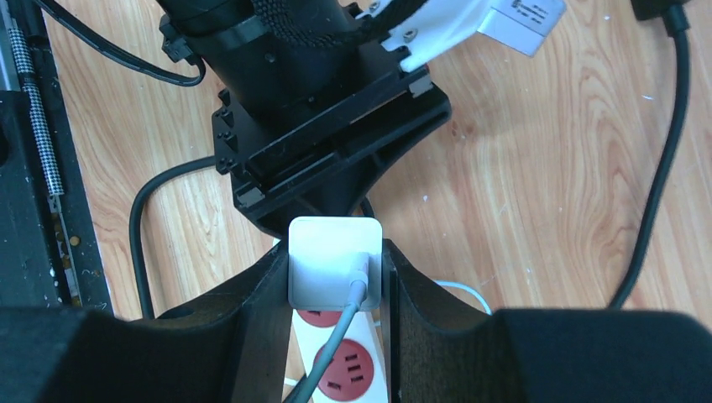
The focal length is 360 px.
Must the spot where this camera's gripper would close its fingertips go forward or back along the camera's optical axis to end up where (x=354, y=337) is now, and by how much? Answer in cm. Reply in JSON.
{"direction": "forward", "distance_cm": 7.1}

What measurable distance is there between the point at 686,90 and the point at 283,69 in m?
0.270

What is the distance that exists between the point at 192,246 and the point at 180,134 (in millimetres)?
81

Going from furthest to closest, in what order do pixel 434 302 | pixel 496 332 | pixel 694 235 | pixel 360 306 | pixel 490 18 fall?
pixel 694 235, pixel 490 18, pixel 360 306, pixel 434 302, pixel 496 332

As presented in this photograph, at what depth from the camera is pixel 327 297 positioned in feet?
0.393

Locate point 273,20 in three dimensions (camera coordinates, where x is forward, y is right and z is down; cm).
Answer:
(11.7, -2.6, -5.8)

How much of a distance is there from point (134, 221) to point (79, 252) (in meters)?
0.069

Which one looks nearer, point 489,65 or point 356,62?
point 356,62

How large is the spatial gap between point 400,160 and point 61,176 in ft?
0.855

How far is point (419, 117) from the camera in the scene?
0.149m

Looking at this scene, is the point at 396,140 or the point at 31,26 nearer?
the point at 396,140

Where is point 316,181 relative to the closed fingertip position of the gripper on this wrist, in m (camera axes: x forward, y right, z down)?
(0.003, -0.009, -0.027)

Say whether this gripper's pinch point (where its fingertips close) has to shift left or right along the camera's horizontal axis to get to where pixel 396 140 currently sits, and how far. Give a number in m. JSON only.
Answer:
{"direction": "right", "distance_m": 0.026}

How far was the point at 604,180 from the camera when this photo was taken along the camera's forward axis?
10.04 inches

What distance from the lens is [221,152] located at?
6.29 inches

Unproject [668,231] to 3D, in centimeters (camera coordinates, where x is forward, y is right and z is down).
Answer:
(25.4, 22.4, 2.3)

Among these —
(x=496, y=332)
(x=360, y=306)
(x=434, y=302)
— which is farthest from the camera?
(x=360, y=306)

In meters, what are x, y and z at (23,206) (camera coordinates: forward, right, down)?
(0.259, -0.239, 0.005)

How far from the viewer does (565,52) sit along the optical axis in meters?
0.257

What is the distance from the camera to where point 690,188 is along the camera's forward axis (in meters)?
0.254

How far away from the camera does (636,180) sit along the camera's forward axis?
255 mm

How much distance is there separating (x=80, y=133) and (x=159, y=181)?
70mm

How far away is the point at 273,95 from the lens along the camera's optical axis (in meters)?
0.141

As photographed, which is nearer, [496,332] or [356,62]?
[496,332]

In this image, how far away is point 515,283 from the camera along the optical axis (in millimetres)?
254

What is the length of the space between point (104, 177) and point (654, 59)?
405 millimetres

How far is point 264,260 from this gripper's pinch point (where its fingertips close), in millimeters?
41
